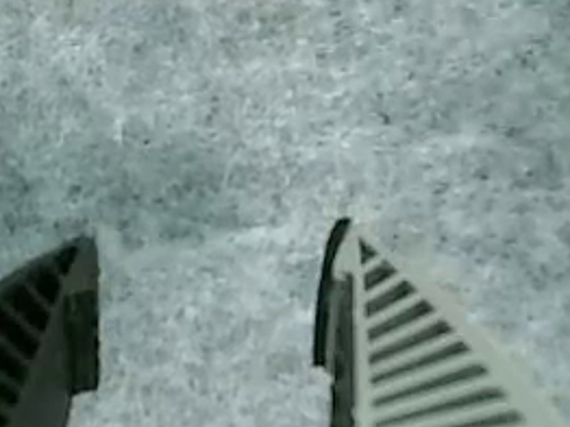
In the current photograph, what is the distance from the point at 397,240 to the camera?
5.88 inches

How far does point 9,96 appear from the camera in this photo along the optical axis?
0.14 m

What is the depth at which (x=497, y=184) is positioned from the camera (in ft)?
0.50

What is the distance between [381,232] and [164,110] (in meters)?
0.04

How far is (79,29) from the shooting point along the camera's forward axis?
0.14 metres

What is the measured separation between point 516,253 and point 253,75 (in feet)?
0.15

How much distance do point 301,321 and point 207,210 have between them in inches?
0.83

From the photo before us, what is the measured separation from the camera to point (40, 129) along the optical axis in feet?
0.47

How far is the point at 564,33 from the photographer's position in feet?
0.50

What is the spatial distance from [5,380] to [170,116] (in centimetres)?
5.7

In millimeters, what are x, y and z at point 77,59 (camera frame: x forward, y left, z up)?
(145, 31, 23)

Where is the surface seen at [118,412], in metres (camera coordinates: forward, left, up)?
(0.145, 0.024, -0.029)

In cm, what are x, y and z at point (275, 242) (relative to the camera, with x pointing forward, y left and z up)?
(14.8, 0.1, -0.4)

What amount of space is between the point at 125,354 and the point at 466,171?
0.06 m

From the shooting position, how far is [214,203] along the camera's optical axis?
0.15 meters

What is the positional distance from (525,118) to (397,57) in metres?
0.02

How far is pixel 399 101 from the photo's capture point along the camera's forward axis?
15.0cm

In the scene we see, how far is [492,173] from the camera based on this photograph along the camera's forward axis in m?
0.15
